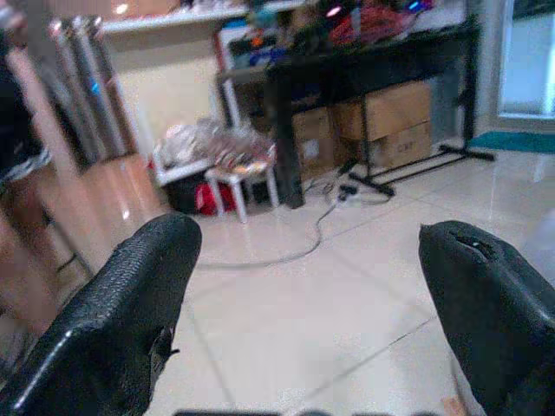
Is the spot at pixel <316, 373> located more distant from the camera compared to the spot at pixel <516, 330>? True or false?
true
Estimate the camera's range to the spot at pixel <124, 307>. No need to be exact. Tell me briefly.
Maybe 0.06m.
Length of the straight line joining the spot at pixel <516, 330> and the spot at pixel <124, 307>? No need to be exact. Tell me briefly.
It's about 0.07m.
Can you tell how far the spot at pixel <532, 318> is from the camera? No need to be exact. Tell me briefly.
It's 0.06m away.
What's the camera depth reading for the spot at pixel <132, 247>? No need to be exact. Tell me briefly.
Its depth is about 0.08m.
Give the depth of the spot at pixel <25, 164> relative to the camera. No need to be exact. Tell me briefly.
Around 1.10m.
